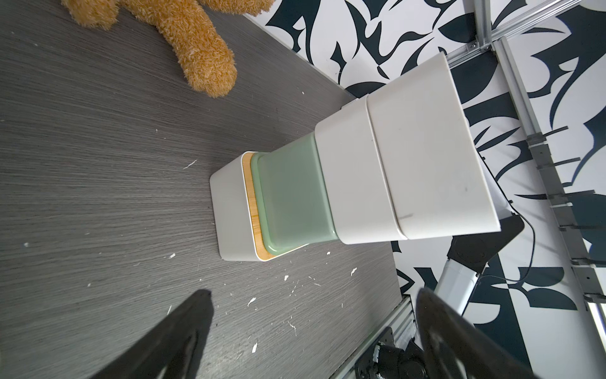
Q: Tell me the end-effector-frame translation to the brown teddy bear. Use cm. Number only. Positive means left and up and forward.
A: [+16.4, +14.0, +26.5]
